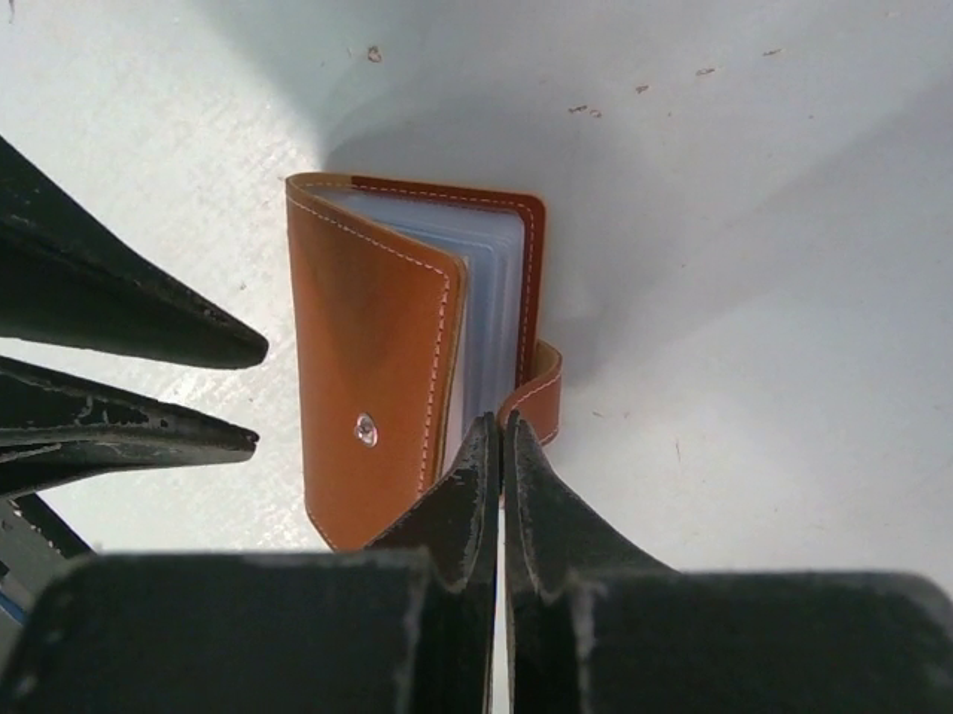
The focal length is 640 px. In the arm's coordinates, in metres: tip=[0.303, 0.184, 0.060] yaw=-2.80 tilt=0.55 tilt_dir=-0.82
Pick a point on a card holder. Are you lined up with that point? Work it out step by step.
Card holder: pixel (378, 283)
Where the gripper would land: (520, 394)
Offset right in the picture ≈ -0.030 m
Offset up in the picture ≈ 0.031 m
Picture right, in the arm's axes = (cos(yaw), sin(yaw)) = (cos(-2.80), sin(-2.80)) = (-0.942, -0.335)
Picture up, in the arm's axes = (-sin(yaw), cos(yaw)) = (0.335, -0.942)
Move = offset right · picture right + offset up · picture up = -0.030 · (-0.942, -0.335) + 0.031 · (0.335, -0.942) = (0.039, -0.019) m
New position = tip + move = (0.303, 0.184) + (0.039, -0.019) = (0.342, 0.165) m
Length of the move = √(0.039² + (-0.019)²) = 0.043 m
Lined up (within 0.02 m)? 0.043 ≥ 0.02, so no
